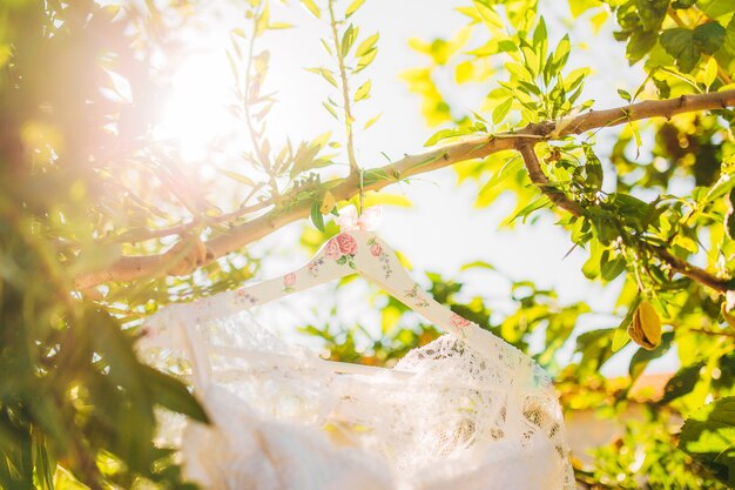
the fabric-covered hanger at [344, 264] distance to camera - 1.11 m.
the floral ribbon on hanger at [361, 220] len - 0.05 m.
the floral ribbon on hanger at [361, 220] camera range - 1.16 m.
